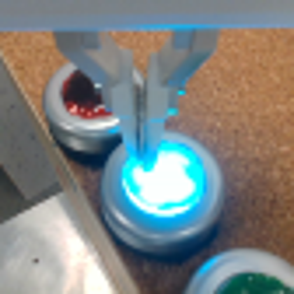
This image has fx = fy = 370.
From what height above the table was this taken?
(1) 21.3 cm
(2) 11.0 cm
(1) 21.3 cm
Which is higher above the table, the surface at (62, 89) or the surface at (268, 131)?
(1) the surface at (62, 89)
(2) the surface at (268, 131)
(1) the surface at (62, 89)
